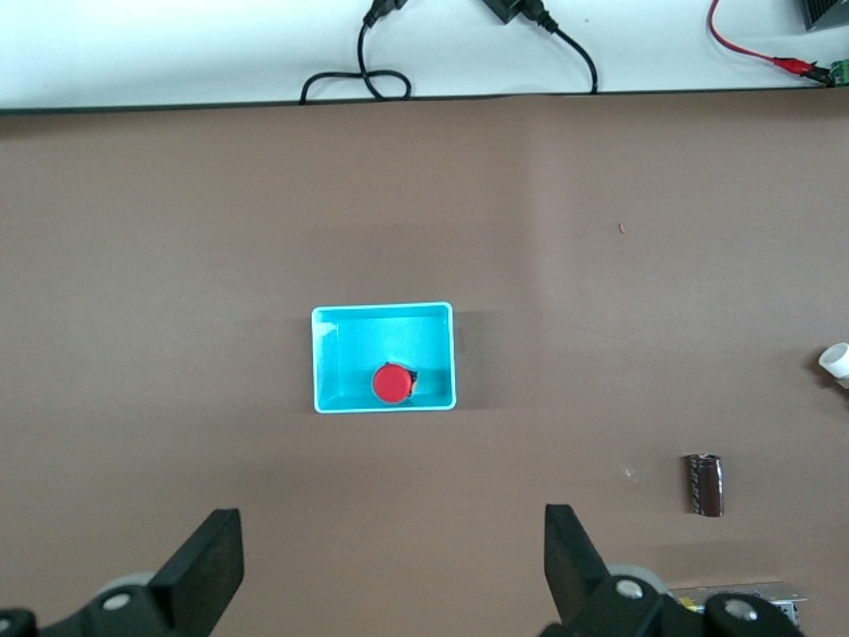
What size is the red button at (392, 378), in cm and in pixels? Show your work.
Real size ≈ 3.8 cm
Edges: (392, 364), (392, 402)
Size in pixels = 402 - 364 = 38 px
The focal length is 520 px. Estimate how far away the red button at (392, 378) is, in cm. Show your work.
Depth = focal length × real size / size in pixels = 520 × 3.8 / 38 = 52.0 cm
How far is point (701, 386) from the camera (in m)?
0.570
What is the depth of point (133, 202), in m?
0.613
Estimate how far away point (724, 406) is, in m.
0.568
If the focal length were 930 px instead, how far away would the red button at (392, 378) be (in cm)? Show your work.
Depth = focal length × real size / size in pixels = 930 × 3.8 / 38 = 93.0 cm
